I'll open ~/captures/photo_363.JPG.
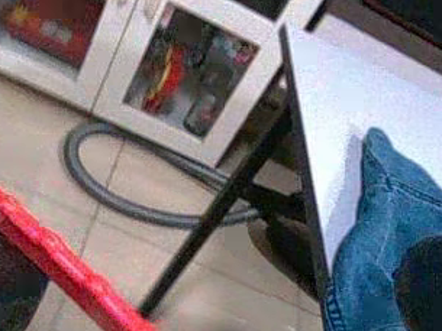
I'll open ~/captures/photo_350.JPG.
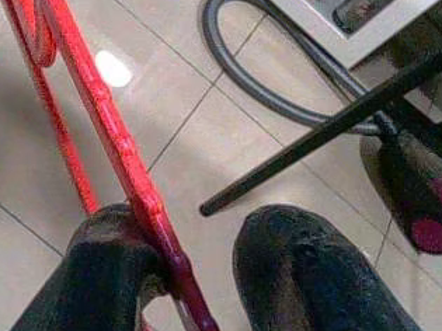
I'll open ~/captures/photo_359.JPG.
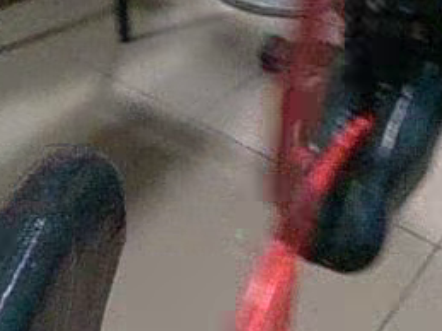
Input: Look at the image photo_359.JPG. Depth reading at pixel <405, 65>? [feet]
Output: 0.7
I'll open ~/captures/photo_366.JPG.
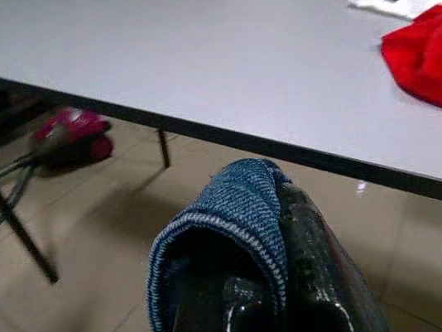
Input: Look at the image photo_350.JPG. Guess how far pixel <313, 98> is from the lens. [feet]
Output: 4.5
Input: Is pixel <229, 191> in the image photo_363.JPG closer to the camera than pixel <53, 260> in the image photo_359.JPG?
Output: no
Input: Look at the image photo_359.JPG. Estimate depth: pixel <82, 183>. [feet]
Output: 0.3
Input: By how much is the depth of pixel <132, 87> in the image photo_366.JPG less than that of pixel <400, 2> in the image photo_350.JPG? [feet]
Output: 3.0
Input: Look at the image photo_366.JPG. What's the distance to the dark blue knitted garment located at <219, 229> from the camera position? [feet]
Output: 0.2
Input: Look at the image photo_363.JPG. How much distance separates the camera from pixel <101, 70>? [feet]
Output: 4.6
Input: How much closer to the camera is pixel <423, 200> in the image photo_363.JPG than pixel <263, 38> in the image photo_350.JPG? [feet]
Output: 2.8
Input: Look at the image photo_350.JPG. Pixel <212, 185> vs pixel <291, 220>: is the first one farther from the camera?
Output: yes
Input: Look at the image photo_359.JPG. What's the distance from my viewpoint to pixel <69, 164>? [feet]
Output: 0.3
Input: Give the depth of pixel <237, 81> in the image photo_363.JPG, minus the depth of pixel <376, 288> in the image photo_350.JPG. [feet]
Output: 4.4
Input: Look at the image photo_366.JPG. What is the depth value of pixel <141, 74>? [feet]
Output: 1.2
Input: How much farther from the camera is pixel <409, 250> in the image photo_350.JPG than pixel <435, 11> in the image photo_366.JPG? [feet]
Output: 3.1
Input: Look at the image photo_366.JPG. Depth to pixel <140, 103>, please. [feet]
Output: 1.0
